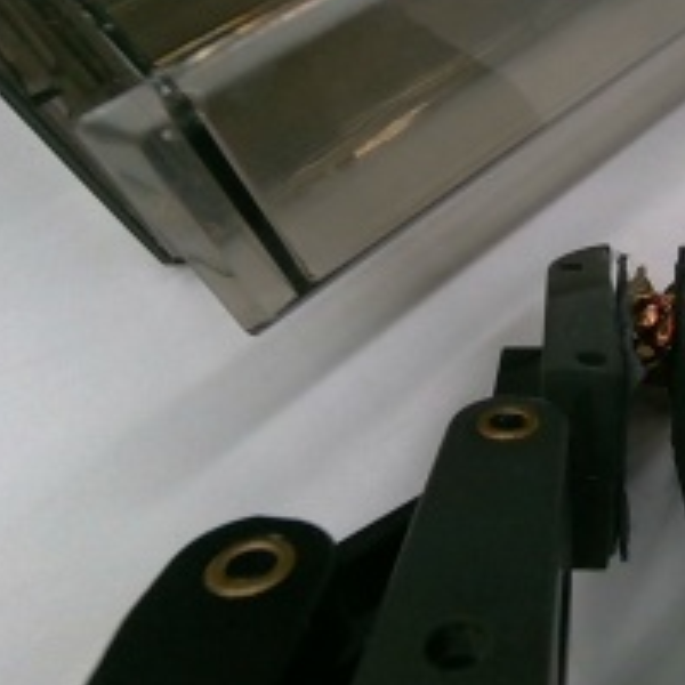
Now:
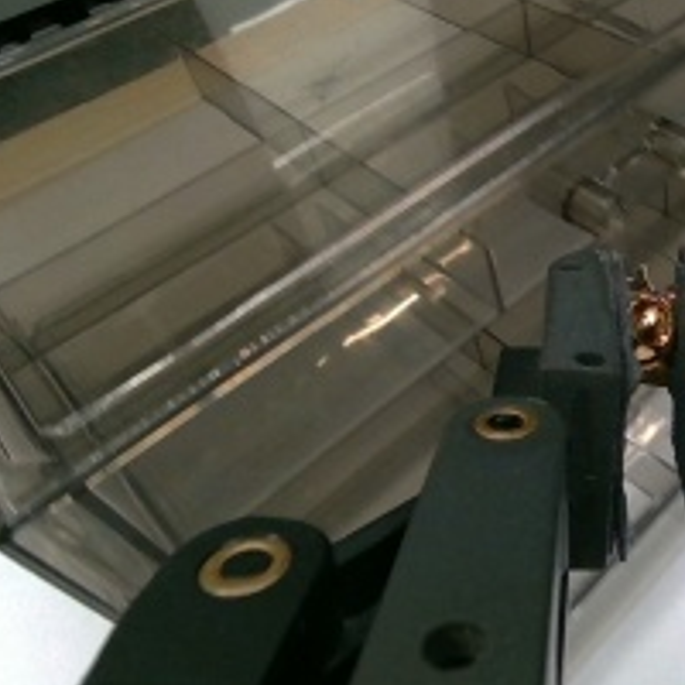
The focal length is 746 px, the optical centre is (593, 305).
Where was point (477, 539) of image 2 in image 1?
on the gripper
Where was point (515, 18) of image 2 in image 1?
out of view
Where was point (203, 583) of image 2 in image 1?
on the gripper
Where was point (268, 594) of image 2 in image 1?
on the gripper
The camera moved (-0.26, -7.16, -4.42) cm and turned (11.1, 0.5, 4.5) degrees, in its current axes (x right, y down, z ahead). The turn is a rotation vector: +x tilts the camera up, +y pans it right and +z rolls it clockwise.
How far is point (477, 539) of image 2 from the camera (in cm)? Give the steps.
In image 1: it moves with the camera, so can't triangulate
Estimated depth ≈ 5.9 cm
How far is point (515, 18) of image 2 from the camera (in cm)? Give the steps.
In image 1: out of view, so can't triangulate
Estimated depth ≈ 20.7 cm
